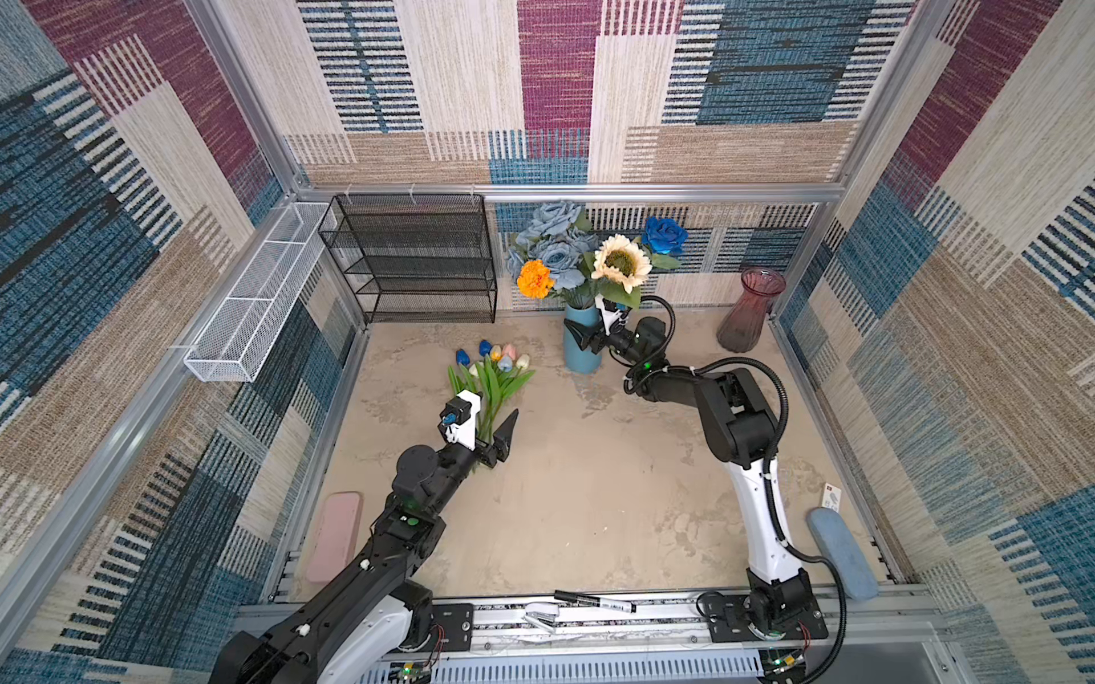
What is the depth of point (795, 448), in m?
0.97
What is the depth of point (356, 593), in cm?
50.1
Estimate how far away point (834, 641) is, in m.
0.72
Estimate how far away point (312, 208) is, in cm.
95.4
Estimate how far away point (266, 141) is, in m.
0.85
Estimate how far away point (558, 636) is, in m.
0.74
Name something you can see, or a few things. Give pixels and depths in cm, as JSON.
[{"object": "black wire mesh shelf", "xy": [407, 257], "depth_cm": 112.2}, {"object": "white wire mesh basket", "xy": [236, 341], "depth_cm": 71.8}, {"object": "dark red glass vase", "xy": [741, 330], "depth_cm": 108.1}]
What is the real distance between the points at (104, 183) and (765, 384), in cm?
126.3
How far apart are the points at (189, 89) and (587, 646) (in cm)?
112.1
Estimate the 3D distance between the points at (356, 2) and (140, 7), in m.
0.29
